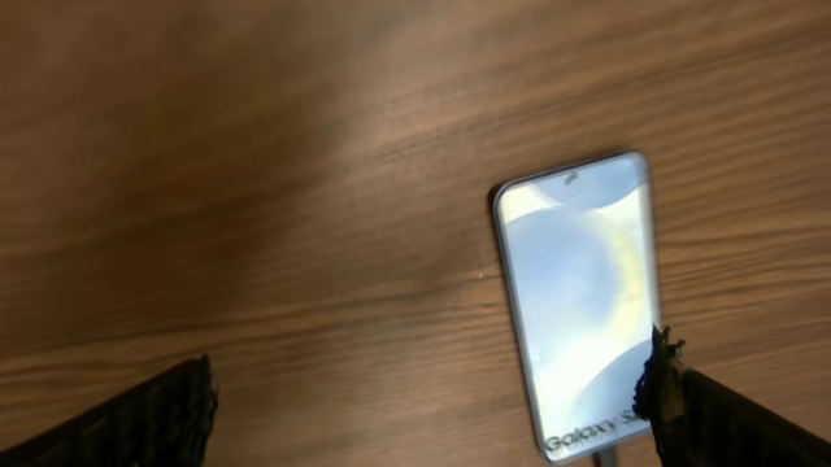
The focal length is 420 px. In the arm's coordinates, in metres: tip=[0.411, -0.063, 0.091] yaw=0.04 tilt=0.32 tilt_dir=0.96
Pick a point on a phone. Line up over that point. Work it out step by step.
Phone: at (573, 212)
Where the gripper would land: (371, 264)
Gap right in the picture: about 0.093 m
Gap up in the picture: about 0.023 m
Picture right, in the arm's axes = (cos(yaw), sin(yaw)) = (cos(0.04), sin(0.04)) = (0.999, 0.040)
Picture up, in the arm's axes = (-sin(yaw), cos(yaw)) = (-0.040, 0.999)
Move = gap right * picture right + gap up * picture up = 0.093 * (0.999, 0.040) + 0.023 * (-0.040, 0.999) = (0.092, 0.027) m
Goal = tip + move = (0.411, -0.063) + (0.092, 0.027) = (0.503, -0.036) m
Length of the move = sqrt(0.092^2 + 0.027^2) = 0.096 m
Lined up before moving (within 0.02 m)? 0.096 >= 0.02, so no
